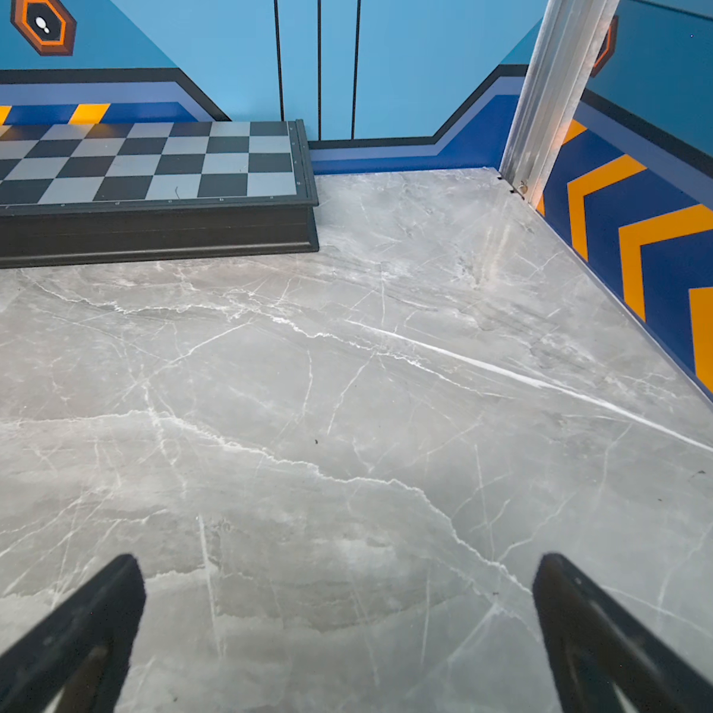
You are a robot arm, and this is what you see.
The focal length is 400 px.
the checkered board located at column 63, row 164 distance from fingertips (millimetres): 359
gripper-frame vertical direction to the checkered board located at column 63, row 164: up
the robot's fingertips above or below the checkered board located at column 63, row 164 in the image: below
